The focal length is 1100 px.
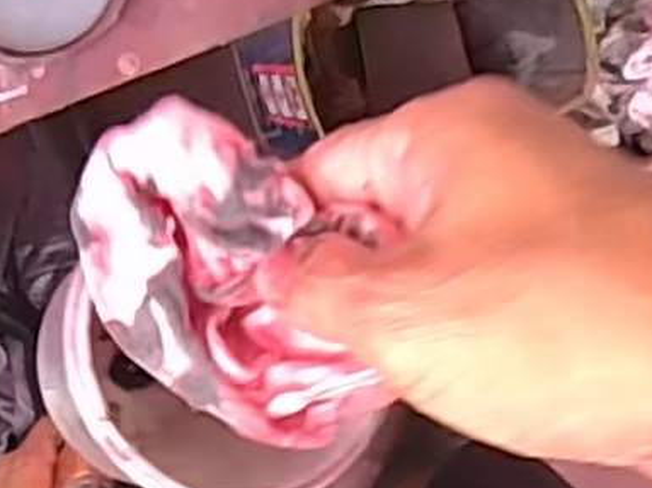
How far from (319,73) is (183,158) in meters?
0.50

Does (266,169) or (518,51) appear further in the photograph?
(518,51)

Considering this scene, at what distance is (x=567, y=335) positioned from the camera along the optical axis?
0.21 m

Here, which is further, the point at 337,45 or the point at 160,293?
the point at 337,45

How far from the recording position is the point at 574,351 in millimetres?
212

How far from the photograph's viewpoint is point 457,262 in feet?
0.74

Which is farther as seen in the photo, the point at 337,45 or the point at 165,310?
the point at 337,45

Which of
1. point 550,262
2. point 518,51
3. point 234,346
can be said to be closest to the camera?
point 550,262

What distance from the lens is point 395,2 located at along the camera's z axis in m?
0.81

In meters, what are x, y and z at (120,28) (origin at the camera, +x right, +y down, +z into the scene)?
(-0.107, -0.112, 0.571)

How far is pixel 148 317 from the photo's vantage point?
0.29 metres

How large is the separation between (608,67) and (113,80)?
651mm

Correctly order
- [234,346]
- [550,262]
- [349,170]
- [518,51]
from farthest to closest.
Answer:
[518,51]
[234,346]
[349,170]
[550,262]

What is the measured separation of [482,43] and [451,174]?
58.8cm

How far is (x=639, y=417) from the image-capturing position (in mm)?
213

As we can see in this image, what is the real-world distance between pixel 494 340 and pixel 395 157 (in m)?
0.06

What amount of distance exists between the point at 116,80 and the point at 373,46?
0.26 meters

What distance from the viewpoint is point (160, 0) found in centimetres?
57.7

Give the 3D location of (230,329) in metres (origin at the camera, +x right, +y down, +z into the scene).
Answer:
(-0.027, 0.024, 0.306)

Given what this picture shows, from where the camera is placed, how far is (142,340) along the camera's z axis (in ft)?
0.97

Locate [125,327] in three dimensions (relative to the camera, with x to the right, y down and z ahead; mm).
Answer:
(-55, 23, 298)

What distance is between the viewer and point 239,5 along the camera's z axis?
0.58 meters

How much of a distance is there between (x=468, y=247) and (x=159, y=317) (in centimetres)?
10.1
